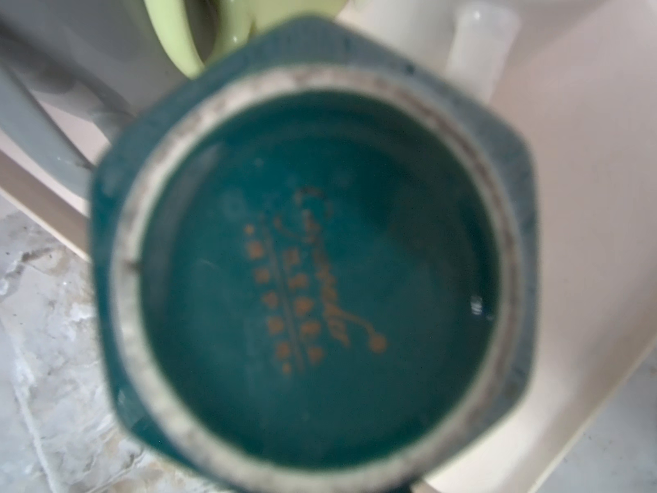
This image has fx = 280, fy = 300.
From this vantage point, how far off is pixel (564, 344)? It's 0.151 m away.
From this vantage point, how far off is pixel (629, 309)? It's 0.149 m away.
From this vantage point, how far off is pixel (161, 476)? It's 0.156 m away.
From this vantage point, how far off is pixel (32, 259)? It's 0.144 m away.
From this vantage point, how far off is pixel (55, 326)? It's 0.147 m away.
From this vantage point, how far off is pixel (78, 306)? It's 0.147 m away.
